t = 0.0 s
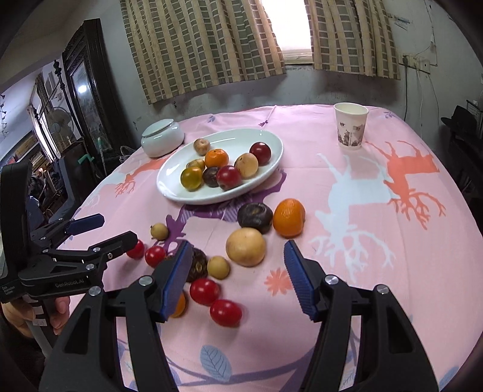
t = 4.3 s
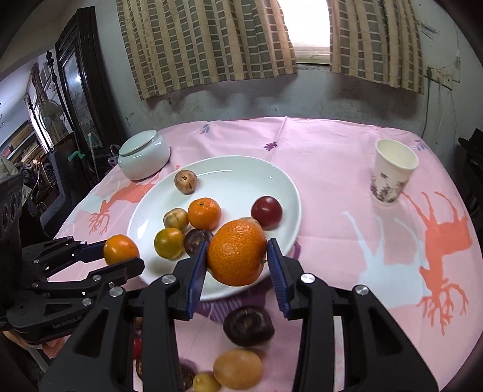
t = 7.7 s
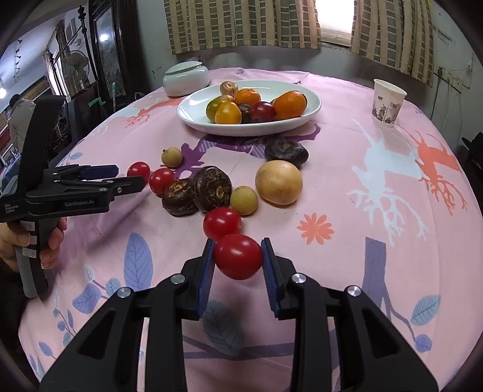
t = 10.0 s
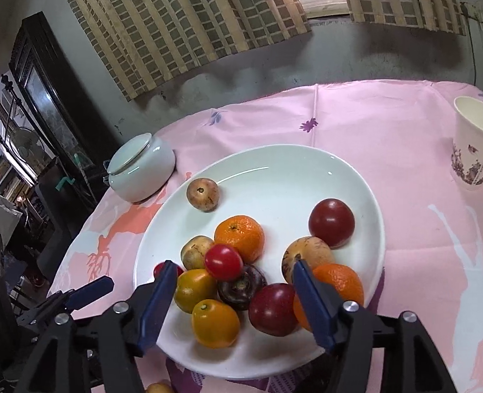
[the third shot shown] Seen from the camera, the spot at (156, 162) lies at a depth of 24.2 cm.
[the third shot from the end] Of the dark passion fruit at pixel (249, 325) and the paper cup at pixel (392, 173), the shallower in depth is the dark passion fruit.
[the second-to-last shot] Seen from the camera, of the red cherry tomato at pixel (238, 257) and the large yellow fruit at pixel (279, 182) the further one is the large yellow fruit.
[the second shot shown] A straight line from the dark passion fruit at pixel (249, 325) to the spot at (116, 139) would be 152.7 cm long.
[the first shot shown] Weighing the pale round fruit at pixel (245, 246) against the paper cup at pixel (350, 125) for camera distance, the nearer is the pale round fruit.
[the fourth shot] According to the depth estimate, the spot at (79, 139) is 103.8 cm from the camera.
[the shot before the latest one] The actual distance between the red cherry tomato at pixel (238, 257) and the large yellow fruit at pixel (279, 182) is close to 8.1 cm.
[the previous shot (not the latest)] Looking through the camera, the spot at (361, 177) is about 18.3 cm away.
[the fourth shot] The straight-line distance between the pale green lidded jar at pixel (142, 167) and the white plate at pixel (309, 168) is 26.3 cm.
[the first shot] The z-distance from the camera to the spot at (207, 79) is 84.7 cm.
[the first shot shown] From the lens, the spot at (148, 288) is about 6.8 cm away.
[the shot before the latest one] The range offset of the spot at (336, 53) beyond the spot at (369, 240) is 51.0 cm.
